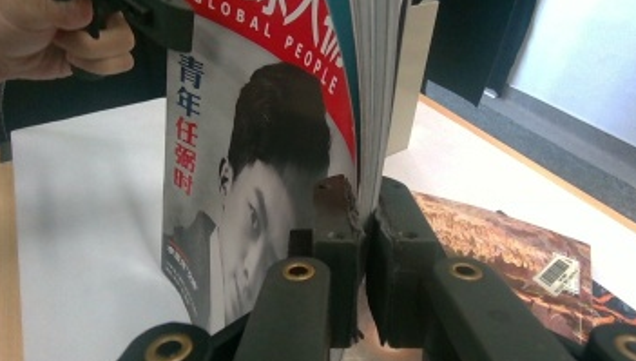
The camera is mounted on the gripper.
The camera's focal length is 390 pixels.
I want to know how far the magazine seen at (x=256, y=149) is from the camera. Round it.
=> about 17 centimeters
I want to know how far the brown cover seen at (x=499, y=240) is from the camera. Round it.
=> about 32 centimeters
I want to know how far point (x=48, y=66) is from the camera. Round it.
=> about 28 centimeters
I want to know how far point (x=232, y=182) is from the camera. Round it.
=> about 19 centimeters
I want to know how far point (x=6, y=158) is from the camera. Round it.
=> about 45 centimeters
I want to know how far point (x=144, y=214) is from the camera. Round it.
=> about 38 centimeters
